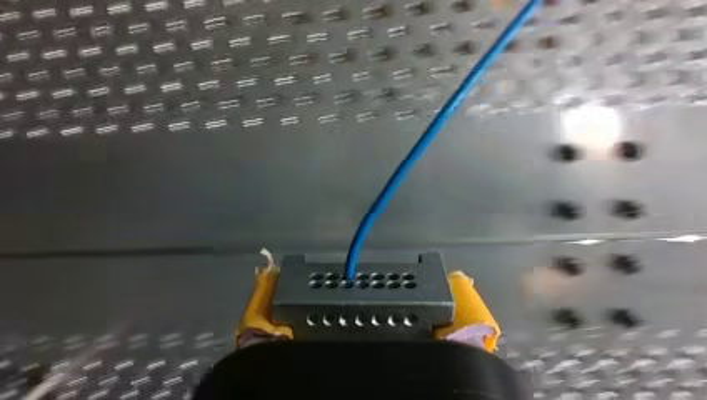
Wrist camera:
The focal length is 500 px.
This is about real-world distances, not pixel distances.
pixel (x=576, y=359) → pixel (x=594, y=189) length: 0.096 m
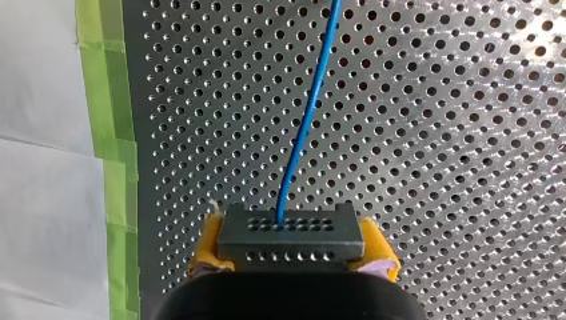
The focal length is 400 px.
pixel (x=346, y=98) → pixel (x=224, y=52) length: 0.123 m
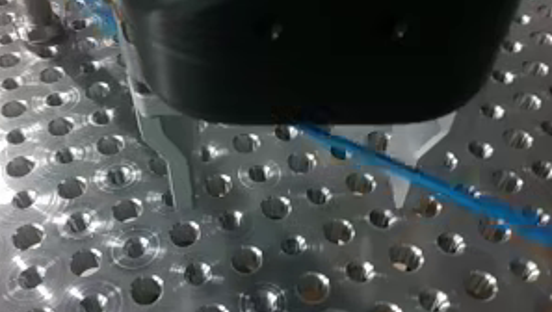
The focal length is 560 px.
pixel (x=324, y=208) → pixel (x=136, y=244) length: 0.056 m
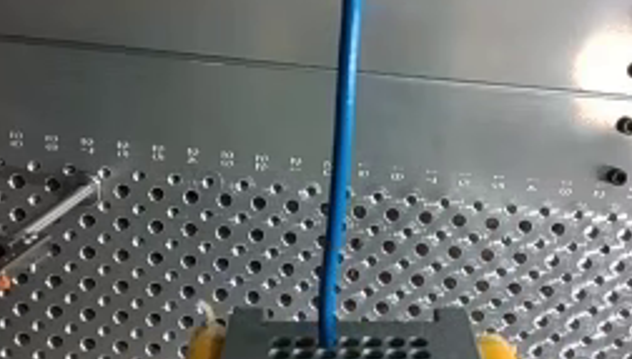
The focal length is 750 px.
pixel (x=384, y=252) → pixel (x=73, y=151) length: 0.191 m
